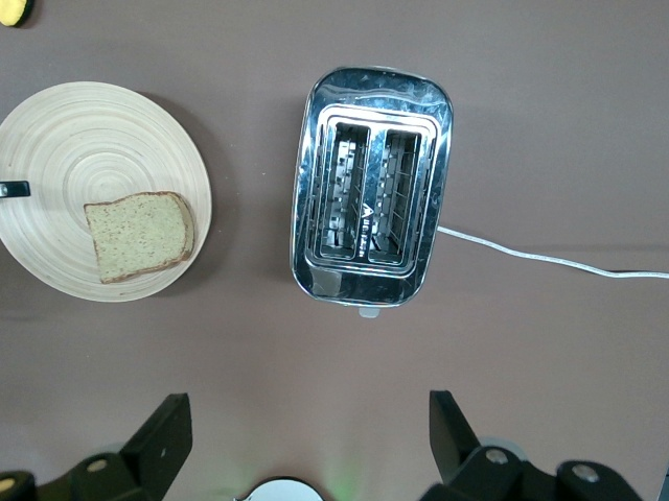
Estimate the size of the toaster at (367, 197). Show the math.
Real size: about 24.7 cm
Opposite edges: (352, 305), (386, 69)
Size in pixels = sqrt((386 - 352)^2 + (305 - 69)^2) = 238 px
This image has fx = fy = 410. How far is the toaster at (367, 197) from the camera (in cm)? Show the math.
Depth = focal length * real size / size in pixels = 410 * 24.7 / 238 = 42.6 cm
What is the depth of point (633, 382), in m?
0.670
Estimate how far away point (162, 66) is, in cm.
55.7
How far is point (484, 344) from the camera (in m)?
0.653
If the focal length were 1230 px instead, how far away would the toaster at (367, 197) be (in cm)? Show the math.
Depth = focal length * real size / size in pixels = 1230 * 24.7 / 238 = 127.7 cm
